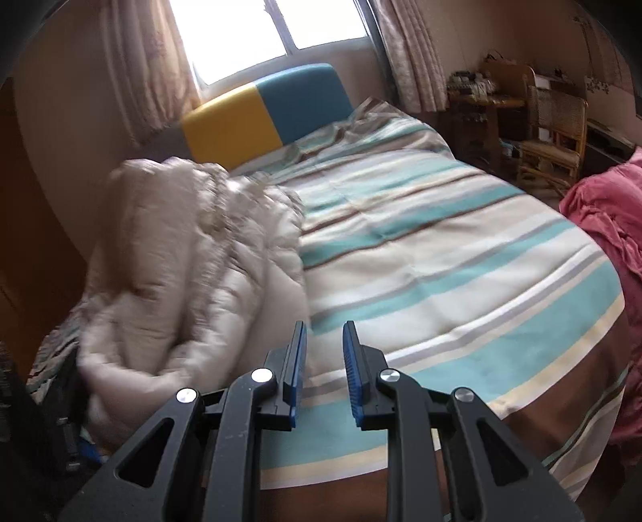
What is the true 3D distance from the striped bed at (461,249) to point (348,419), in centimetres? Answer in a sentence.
From the striped bed at (461,249) to point (348,419) it is 20.0 centimetres.
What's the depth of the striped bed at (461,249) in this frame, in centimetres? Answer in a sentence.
The distance from the camera to the striped bed at (461,249) is 23.4 centimetres.
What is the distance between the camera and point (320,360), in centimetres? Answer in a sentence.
Relative to the camera, point (320,360) sits at a depth of 19.4 centimetres.
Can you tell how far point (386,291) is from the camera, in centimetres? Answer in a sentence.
Seen from the camera, point (386,291) lies at a depth of 22.9 centimetres.
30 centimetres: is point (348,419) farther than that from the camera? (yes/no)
No
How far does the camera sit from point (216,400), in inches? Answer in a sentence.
From where the picture was taken, point (216,400) is about 2.8 inches away.
